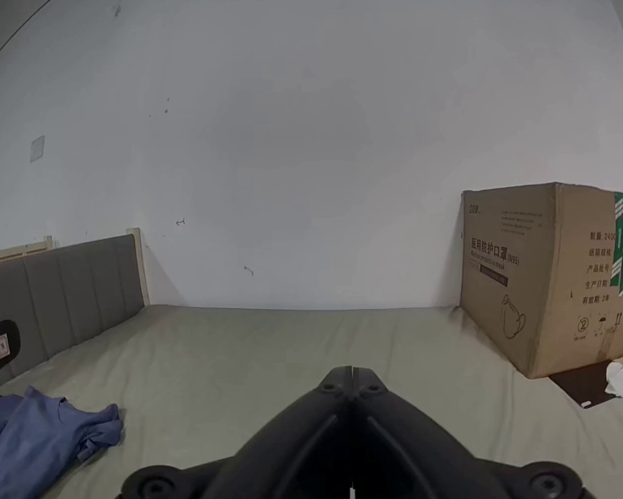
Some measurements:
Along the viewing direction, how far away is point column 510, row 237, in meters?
approx. 0.685 meters
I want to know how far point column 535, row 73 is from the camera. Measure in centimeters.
approx. 89.2 centimeters
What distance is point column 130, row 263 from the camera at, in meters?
approx. 1.197 meters
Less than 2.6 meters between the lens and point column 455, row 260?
yes
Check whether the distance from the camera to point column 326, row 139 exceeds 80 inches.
no
